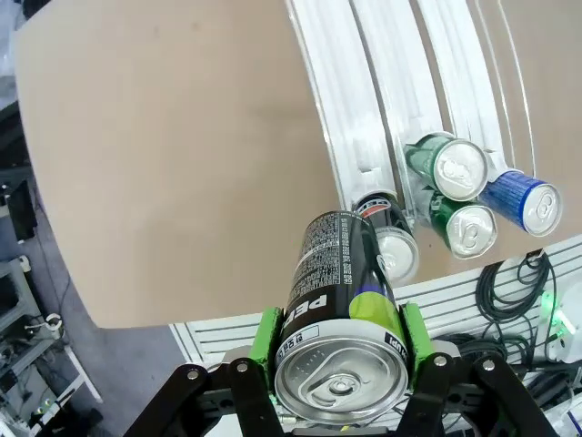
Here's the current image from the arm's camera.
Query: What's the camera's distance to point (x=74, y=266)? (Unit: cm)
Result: ~50 centimeters
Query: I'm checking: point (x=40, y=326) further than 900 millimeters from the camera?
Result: yep
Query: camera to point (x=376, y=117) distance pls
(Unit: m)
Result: ~0.37 meters
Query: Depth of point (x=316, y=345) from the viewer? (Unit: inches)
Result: ~4 inches
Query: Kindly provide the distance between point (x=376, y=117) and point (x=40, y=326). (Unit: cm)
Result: ~228 centimeters
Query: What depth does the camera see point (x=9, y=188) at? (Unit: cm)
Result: ~143 centimeters
